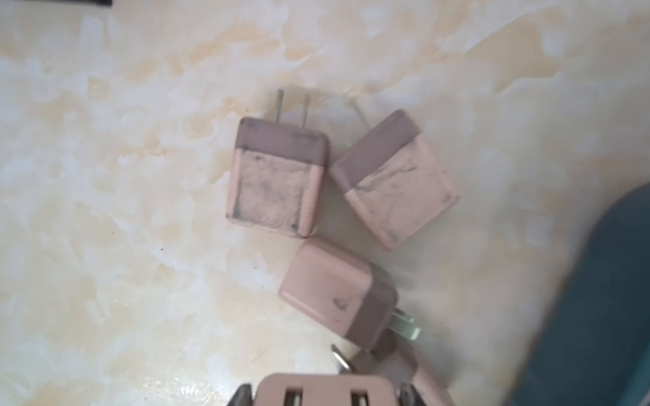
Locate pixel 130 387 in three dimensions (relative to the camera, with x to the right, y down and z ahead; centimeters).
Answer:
(-10.8, 9.6, 17.2)

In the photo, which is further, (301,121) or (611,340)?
(301,121)

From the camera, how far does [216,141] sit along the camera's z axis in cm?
16.8

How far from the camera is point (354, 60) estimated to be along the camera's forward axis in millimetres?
162

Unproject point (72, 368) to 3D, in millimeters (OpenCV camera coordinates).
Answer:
(-142, 87, 175)

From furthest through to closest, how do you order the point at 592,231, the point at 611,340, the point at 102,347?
the point at 102,347, the point at 592,231, the point at 611,340

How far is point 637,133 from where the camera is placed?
0.151 m

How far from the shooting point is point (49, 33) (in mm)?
175

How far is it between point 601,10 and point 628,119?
0.048m

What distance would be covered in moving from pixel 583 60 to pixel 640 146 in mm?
46

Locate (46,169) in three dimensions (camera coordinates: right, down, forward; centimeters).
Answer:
(-15.0, -1.6, 17.6)

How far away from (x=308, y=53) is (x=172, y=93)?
0.072m

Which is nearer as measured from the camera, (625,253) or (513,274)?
(625,253)

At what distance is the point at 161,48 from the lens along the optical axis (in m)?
0.170

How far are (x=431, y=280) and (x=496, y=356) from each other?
0.160ft

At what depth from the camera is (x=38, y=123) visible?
0.176 meters

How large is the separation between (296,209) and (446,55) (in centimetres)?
9.9

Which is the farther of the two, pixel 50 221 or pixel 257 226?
pixel 50 221

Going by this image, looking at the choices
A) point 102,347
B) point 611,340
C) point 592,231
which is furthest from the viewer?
point 102,347

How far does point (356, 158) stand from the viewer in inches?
5.30

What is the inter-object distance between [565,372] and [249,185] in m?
0.149

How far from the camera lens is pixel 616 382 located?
0.103 meters

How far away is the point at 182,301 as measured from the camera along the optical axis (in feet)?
0.556
